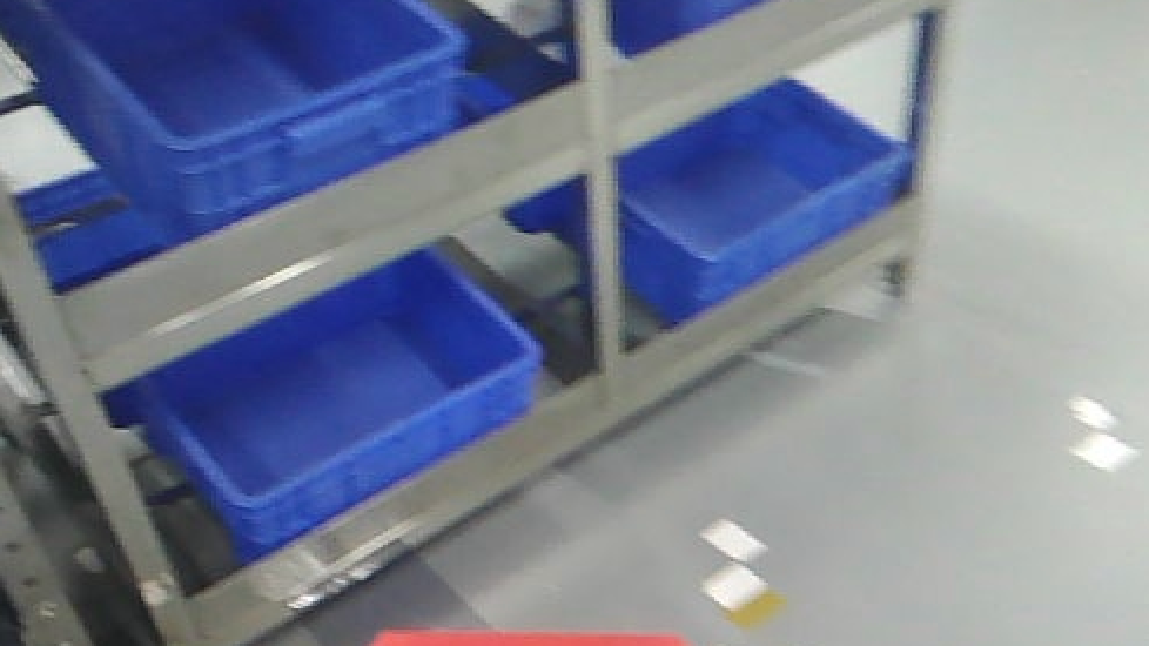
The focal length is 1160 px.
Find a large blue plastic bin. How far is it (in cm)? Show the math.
Location: (360, 386)
Endpoints: (188, 473), (505, 315)
Size in the image = √((505 − 188)² + (473 − 315)²) = 354 px
True size ≈ 43.2 cm
Distance from the camera = focal length × true size ÷ size in the image = 1160 × 43.2 ÷ 354 = 141.6 cm
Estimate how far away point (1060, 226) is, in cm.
193.5
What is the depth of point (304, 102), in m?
1.072
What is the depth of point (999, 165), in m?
2.104
